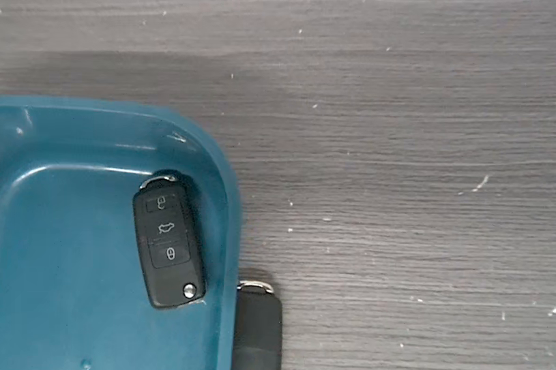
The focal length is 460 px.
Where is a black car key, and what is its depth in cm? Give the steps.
Location: (161, 204)
Endpoints: (154, 176), (180, 305)
Apparent span = √((180 - 154)² + (305 - 176)²) = 132 px
Real span ≈ 6.7 cm
Distance from the camera = focal length · real span / apparent span = 460 · 6.7 / 132 = 23.3 cm
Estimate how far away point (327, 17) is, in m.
0.287
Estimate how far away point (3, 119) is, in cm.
23.4
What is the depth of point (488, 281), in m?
0.250
